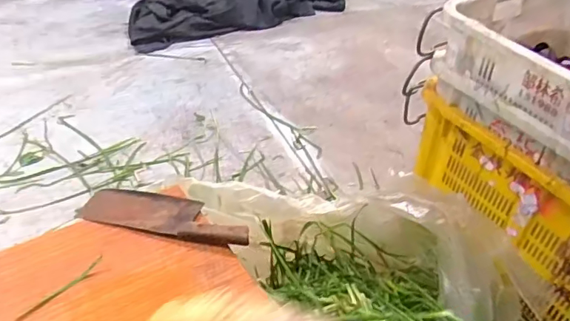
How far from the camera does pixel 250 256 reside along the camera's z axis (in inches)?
40.62

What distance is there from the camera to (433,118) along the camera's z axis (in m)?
1.170

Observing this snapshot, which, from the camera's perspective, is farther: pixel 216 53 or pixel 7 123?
pixel 216 53

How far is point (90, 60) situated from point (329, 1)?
4.248 ft

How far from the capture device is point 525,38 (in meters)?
1.367

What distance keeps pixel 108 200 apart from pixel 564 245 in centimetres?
83.7

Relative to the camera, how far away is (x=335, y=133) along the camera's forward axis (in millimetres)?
1678

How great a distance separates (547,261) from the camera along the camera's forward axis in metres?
1.000

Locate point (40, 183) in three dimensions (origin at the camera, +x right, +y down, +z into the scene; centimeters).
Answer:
(-65.6, 6.2, 135.2)

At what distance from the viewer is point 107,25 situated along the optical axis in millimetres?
2211

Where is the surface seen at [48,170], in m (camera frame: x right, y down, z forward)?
(-0.655, 0.028, 1.398)

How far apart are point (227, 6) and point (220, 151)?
3.349 feet

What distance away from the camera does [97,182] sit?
53.53 inches

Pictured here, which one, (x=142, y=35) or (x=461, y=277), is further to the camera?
(x=142, y=35)

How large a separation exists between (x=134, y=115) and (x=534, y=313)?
1.243 meters

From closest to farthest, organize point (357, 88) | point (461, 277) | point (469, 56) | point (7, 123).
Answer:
point (461, 277) < point (469, 56) < point (7, 123) < point (357, 88)

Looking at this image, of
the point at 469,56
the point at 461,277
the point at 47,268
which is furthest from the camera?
the point at 469,56

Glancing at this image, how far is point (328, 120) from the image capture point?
1714mm

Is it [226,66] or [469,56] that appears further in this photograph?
[226,66]

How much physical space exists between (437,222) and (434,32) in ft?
1.375

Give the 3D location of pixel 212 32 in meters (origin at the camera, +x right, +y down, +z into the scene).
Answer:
(-0.318, -0.556, 2.197)

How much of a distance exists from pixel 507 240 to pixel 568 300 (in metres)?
0.154

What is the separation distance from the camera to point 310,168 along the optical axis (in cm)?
149.6
